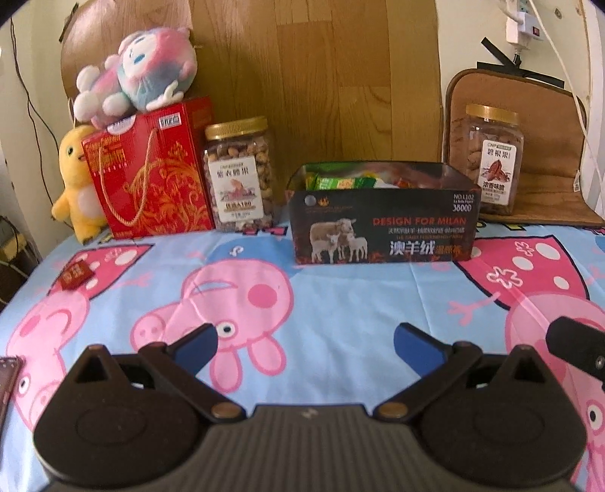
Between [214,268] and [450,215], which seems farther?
[214,268]

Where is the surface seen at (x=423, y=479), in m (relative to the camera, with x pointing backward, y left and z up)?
(-0.036, -0.021, -0.040)

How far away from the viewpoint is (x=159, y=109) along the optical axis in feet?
0.929

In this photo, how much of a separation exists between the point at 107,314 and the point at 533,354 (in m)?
0.339

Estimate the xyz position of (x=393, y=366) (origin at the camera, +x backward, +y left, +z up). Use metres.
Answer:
(-0.180, -0.059, -0.074)

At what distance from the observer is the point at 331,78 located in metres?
0.365

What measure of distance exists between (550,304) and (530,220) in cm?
18.3

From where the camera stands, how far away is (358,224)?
25.9 centimetres

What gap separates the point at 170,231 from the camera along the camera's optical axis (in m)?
0.388

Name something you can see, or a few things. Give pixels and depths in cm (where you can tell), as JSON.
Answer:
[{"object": "brown mat", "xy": [548, 170]}, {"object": "cartoon-pig tablecloth", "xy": [340, 288], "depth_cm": 25.4}, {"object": "open dark sheep-printed box", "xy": [382, 231], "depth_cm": 26.1}, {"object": "pecan jar", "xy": [494, 159], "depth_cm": 31.1}, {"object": "red gift box", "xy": [151, 178], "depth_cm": 33.5}, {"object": "cashew jar", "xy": [239, 174], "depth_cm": 32.6}]

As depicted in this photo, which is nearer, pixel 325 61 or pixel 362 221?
pixel 362 221

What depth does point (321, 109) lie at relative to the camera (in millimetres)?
397

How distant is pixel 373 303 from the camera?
233mm

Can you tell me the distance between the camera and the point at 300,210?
0.260 metres

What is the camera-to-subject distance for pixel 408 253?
0.270 meters

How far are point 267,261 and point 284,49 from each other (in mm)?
324

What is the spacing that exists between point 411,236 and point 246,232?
0.695 ft

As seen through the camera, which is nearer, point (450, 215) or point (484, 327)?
point (484, 327)
